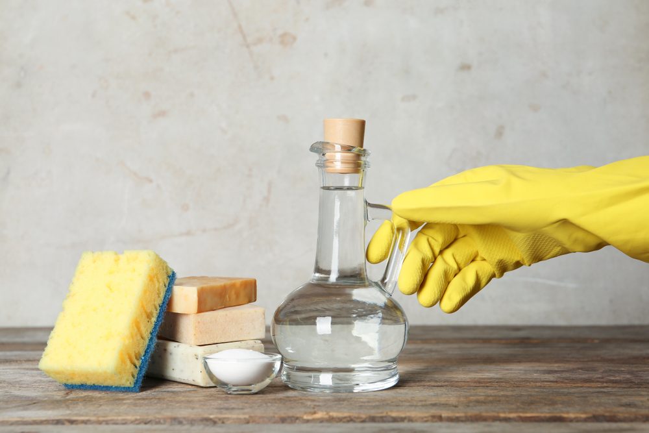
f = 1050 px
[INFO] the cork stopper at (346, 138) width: 2.9 cm
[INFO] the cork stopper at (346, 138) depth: 81.3 cm
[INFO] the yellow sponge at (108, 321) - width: 7.8 cm
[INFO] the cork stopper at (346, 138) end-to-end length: 4.2 cm
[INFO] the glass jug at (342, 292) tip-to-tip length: 18.9 cm
